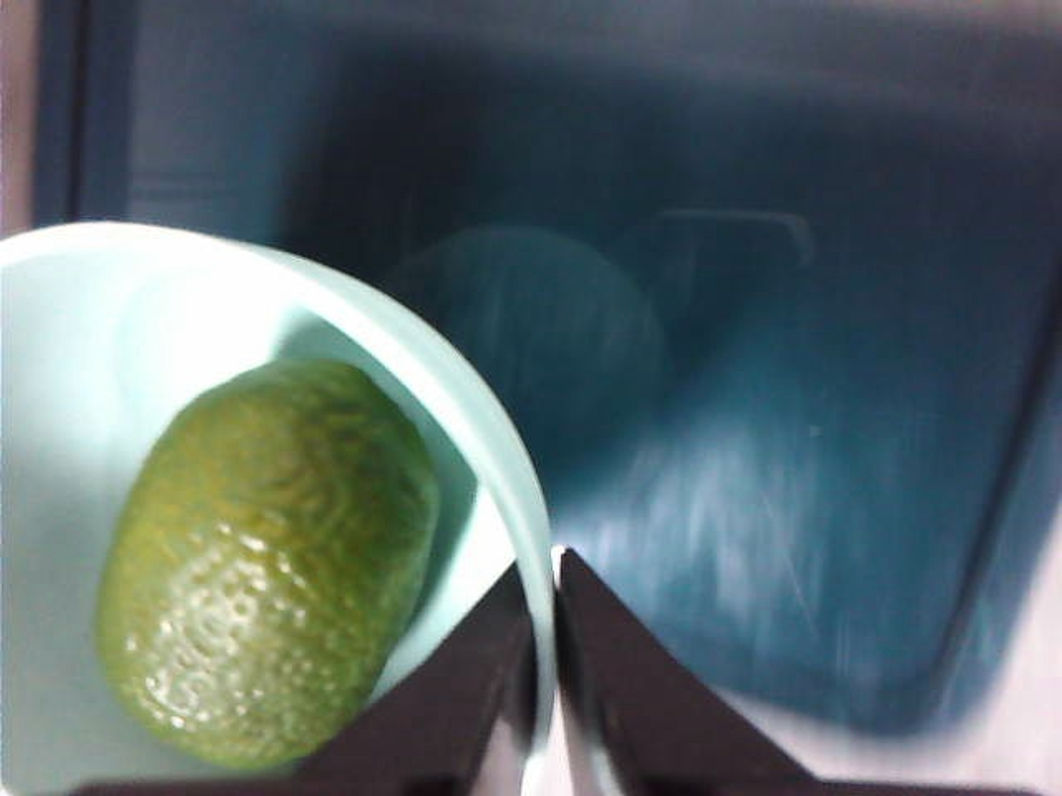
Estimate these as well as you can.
On screen, must the dark tray at (x=795, y=417) move down or up to reach the avocado? -> Down
Is the 10 centimetres opening of the gripper wide enough for the avocado? -> Yes
With the avocado as the goal, is the required motion of the dark tray at (x=795, y=417) to the left or to the right in the image? -> Left
The dark tray at (x=795, y=417) stays put while the avocado is moved to it. Is that move closer to the camera or farther from the camera? -> Farther
